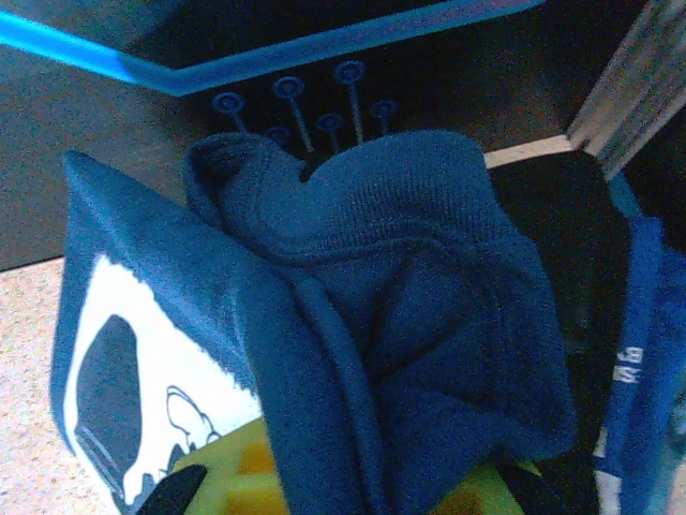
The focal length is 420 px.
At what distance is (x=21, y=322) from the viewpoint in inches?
14.07

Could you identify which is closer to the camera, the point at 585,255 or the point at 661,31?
the point at 585,255

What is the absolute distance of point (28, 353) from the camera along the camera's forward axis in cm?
34.8

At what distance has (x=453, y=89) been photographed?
26.9 cm

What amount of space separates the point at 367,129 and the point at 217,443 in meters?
0.256

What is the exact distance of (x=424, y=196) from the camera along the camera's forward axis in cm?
8.4

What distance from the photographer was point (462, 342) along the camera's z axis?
8.1cm

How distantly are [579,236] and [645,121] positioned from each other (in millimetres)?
161

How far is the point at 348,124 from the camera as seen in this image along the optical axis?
11.15 inches

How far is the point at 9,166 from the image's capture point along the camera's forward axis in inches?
10.13

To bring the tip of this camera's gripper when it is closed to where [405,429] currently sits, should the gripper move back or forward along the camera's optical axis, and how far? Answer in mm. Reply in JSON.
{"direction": "back", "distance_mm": 21}

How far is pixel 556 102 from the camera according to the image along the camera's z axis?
0.986 ft

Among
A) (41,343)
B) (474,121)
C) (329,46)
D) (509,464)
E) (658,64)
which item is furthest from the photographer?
(41,343)

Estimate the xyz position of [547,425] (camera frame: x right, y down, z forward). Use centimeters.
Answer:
(3.7, 3.0, 7.6)

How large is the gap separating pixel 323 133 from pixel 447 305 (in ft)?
0.747

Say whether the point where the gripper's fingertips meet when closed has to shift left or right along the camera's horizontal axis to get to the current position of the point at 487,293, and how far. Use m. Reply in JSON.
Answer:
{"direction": "right", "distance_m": 0.026}

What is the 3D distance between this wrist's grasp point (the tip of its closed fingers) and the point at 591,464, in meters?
0.132

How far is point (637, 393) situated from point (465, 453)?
171mm

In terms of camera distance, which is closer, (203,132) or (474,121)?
(203,132)

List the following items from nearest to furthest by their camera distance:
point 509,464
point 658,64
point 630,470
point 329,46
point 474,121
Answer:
point 509,464, point 630,470, point 329,46, point 658,64, point 474,121

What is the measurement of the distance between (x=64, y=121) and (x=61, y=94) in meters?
0.021

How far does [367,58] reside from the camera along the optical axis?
0.765ft

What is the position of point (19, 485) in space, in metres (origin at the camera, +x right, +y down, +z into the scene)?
(-0.246, 0.169, 0.315)

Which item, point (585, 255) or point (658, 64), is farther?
point (658, 64)

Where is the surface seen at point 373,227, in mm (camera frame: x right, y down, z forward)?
(6, -7, 88)

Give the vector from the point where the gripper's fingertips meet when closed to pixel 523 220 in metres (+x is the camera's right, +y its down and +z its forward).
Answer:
(0.082, -0.054, 0.101)

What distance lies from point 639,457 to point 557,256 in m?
0.097
